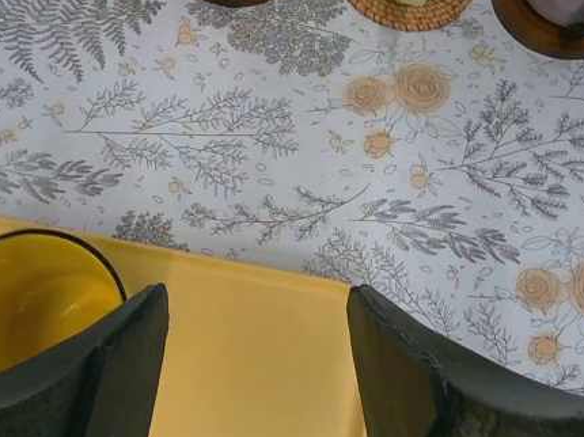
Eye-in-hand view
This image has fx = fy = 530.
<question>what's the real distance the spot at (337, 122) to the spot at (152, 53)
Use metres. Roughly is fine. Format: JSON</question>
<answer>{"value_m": 0.15}</answer>
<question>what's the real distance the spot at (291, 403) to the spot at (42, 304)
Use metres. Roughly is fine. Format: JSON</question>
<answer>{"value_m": 0.16}</answer>
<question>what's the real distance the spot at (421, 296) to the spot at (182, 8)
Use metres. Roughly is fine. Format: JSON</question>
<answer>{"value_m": 0.28}</answer>
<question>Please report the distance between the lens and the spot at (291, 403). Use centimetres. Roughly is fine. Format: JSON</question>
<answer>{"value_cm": 33}</answer>
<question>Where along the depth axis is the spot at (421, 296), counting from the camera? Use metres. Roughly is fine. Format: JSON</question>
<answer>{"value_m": 0.35}</answer>
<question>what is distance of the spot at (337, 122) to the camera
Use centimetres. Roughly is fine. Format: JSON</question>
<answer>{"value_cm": 38}</answer>
